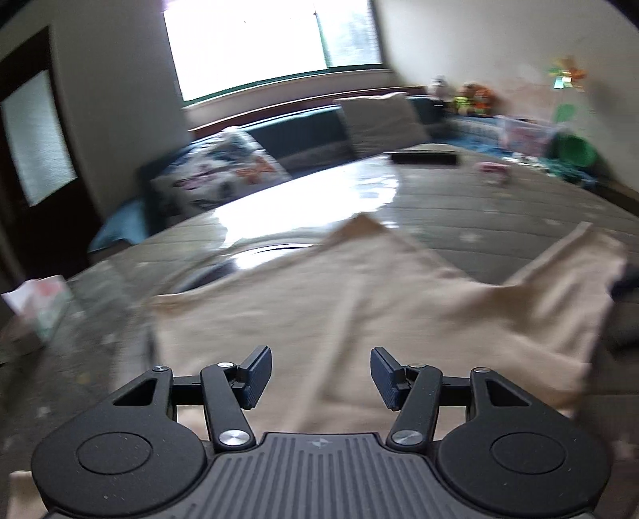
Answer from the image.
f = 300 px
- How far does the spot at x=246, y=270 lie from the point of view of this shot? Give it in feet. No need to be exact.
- around 1ft
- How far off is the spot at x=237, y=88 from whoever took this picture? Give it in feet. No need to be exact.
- around 7ft
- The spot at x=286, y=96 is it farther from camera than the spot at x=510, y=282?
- yes
